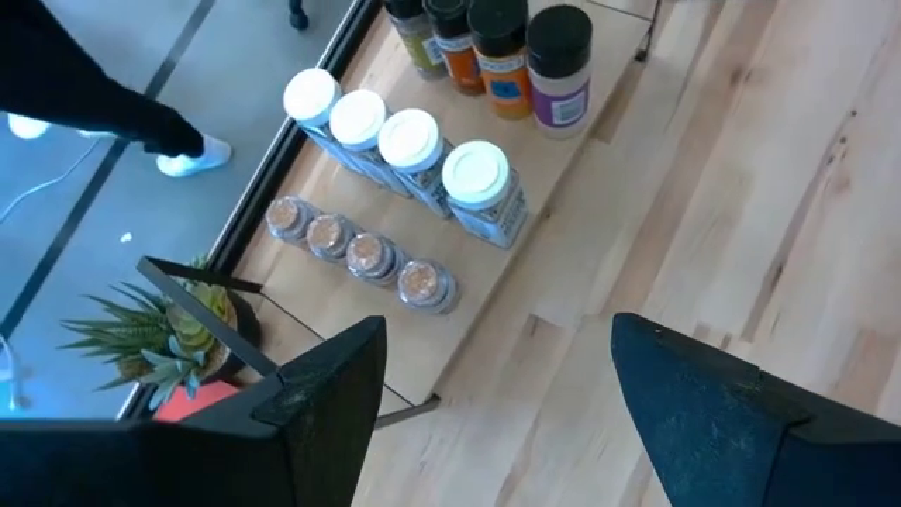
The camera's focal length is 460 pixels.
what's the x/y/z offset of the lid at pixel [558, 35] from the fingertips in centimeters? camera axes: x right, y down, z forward [6.0, -16.8, 19.7]
